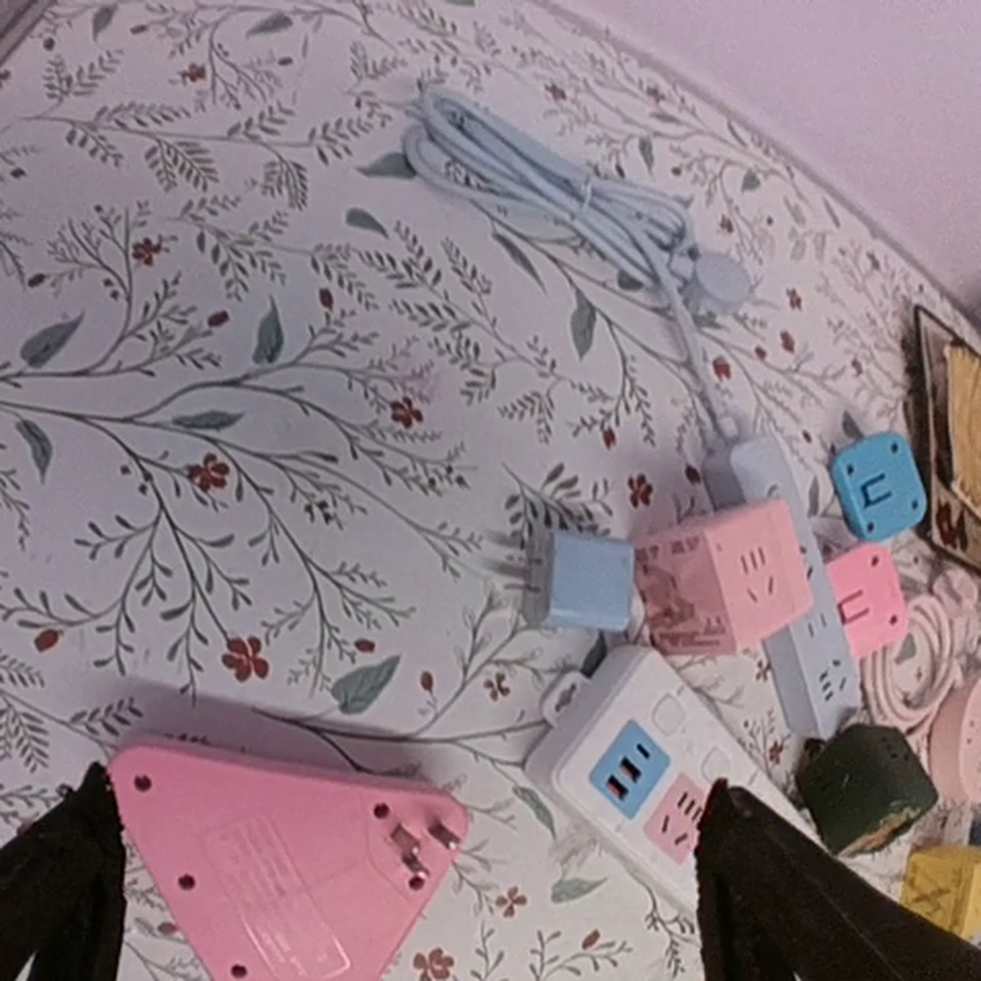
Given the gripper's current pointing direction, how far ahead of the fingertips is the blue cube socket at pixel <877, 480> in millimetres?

Looks like 279 millimeters.

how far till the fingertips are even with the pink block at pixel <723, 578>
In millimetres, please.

I'd say 170 millimeters.

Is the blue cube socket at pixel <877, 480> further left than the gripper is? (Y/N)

N.

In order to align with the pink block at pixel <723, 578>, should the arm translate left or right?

I'm going with right.

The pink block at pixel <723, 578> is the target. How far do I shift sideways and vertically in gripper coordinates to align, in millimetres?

To line the gripper up with the pink block at pixel <723, 578> in its own frame, it should move 133 millimeters to the right and 69 millimeters down.

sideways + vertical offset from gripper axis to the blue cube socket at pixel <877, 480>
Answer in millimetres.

Shift 296 millimeters to the right and 73 millimeters down.

